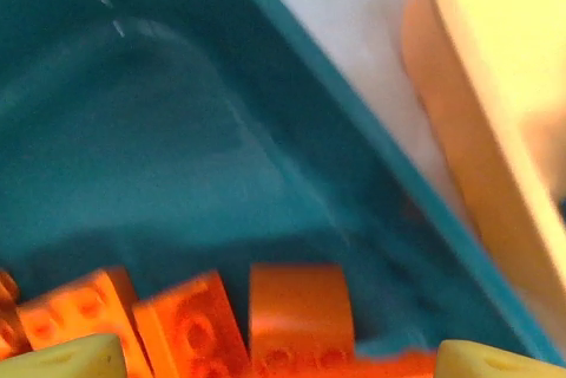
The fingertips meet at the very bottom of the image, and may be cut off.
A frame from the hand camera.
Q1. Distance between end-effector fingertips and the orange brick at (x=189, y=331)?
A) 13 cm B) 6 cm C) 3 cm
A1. B

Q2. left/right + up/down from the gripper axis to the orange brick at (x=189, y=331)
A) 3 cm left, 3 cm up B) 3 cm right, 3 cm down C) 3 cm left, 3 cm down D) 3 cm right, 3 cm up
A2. C

